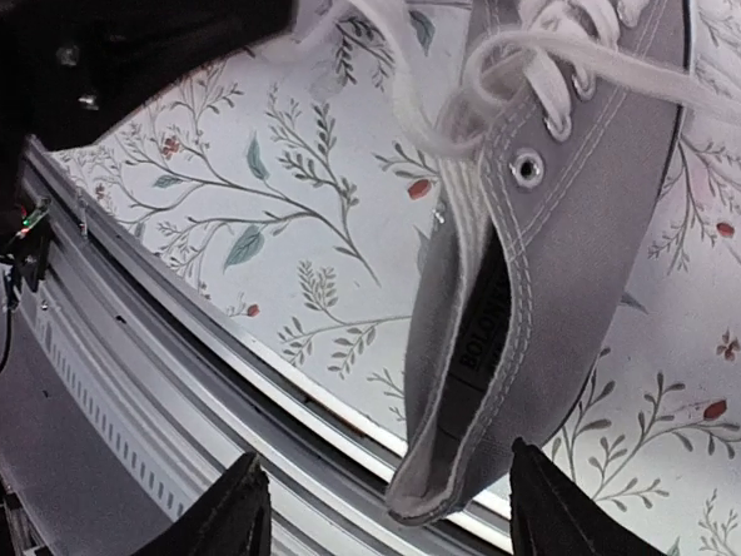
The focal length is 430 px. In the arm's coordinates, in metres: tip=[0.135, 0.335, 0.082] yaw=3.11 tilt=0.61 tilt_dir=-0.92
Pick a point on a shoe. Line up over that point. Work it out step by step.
Shoe: pixel (552, 139)
Spot straight below the gripper: (407, 451)
Offset right in the picture ≈ 0.038 m
Offset up in the picture ≈ 0.079 m
Picture right, in the arm's axes = (cos(yaw), sin(yaw)) = (cos(3.11), sin(3.11)) = (-1.000, 0.032)
Picture up, in the arm's axes = (-sin(yaw), cos(yaw)) = (-0.032, -1.000)
Move = offset right · picture right + offset up · picture up = 0.038 · (-1.000, 0.032) + 0.079 · (-0.032, -1.000) = (-0.041, -0.078) m
New position = tip + move = (0.135, 0.335) + (-0.041, -0.078) = (0.094, 0.257) m
Length of the move = √((-0.041)² + (-0.078)²) = 0.088 m
Lined up before moving (within 0.02 m)? 0.088 ≥ 0.02, so no
